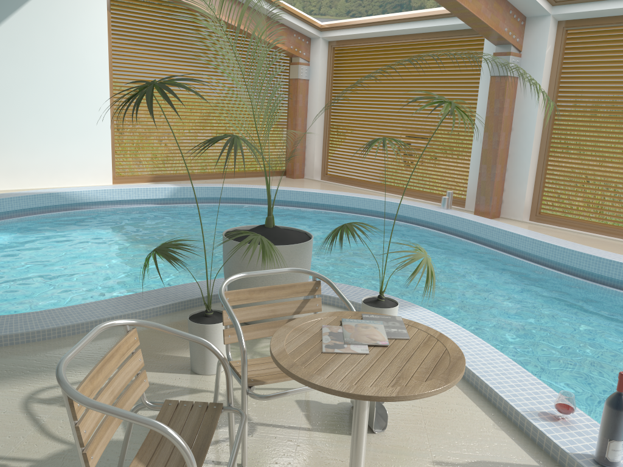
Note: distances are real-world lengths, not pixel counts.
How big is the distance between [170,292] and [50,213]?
523cm

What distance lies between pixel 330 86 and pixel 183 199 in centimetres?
422

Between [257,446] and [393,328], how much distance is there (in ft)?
3.08

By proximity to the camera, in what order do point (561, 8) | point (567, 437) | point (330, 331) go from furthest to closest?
point (561, 8) > point (567, 437) > point (330, 331)

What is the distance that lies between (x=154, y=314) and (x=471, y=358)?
88.4 inches

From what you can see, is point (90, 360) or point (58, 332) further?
point (58, 332)

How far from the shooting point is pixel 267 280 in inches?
145

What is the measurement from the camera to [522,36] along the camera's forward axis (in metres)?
8.10

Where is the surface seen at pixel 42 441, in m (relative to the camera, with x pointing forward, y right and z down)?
(2.48, -1.24, 0.96)

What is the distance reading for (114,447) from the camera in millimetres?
2465

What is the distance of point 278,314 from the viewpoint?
274cm

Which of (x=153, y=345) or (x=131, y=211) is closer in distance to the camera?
(x=153, y=345)

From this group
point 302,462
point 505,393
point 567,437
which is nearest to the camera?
point 302,462

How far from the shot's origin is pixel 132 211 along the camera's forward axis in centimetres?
897

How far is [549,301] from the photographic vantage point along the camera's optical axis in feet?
18.3

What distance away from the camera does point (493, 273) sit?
6.47 meters

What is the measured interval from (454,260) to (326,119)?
595cm

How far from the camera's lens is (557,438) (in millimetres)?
2574

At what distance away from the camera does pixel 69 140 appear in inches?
364

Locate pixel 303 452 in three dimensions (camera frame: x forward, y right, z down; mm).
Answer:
(2498, -38, 1016)

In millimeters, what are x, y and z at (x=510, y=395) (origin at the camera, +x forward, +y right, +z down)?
(2953, 1091, 888)

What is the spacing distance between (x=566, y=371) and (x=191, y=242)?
15.8 feet
